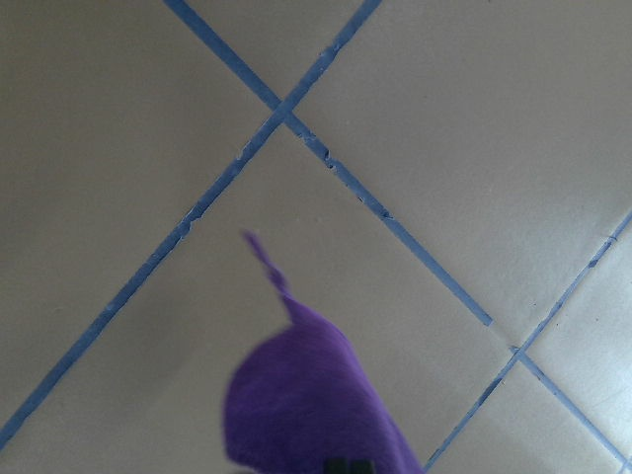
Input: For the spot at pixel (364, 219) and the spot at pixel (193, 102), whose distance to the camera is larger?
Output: the spot at pixel (364, 219)
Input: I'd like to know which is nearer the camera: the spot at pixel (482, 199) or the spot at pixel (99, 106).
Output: the spot at pixel (99, 106)
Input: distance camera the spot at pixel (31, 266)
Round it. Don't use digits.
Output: twelve inches
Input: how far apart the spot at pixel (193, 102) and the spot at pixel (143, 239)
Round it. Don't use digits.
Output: four inches
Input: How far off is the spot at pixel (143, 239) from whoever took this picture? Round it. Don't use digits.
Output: thirteen inches
